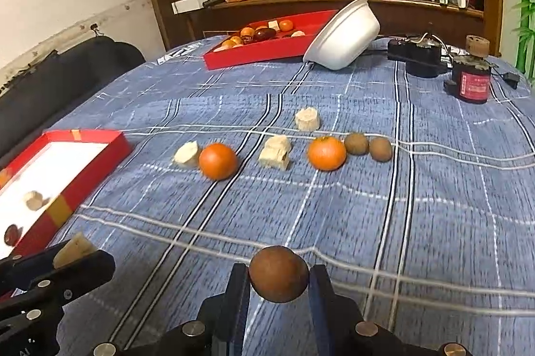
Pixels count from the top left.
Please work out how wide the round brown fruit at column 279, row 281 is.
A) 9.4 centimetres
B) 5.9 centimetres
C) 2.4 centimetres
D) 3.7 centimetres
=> C
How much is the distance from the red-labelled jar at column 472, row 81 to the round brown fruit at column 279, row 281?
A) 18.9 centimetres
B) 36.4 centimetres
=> B
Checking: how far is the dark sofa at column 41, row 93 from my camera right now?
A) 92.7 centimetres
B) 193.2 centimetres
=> A
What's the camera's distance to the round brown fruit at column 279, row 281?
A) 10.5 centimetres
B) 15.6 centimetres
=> A
